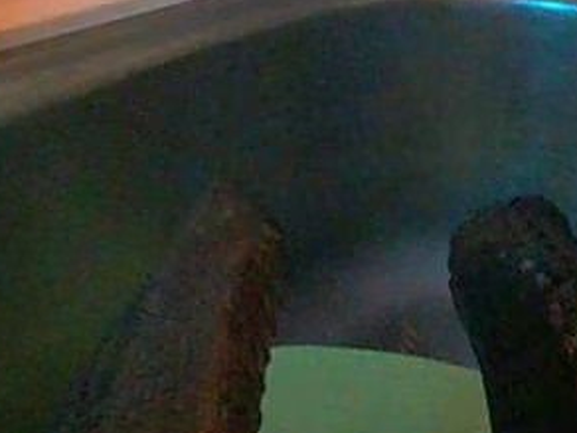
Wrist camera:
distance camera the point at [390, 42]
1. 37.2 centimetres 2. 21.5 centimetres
1.
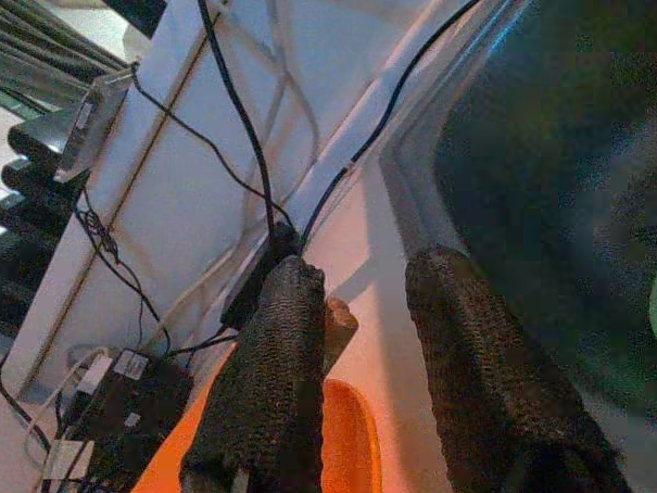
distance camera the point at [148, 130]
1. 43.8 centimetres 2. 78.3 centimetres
1.
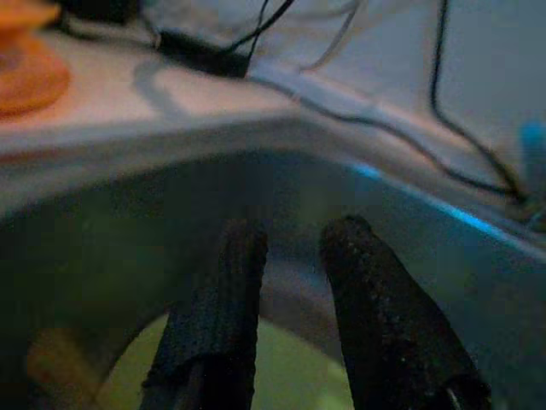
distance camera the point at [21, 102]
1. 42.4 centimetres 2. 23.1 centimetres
2.
